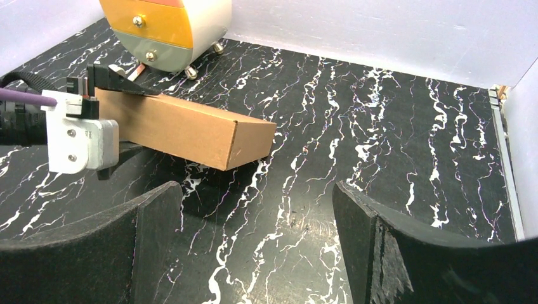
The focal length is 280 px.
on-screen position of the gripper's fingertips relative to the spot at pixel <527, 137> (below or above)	below
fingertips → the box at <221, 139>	19.3 cm
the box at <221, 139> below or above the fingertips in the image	above
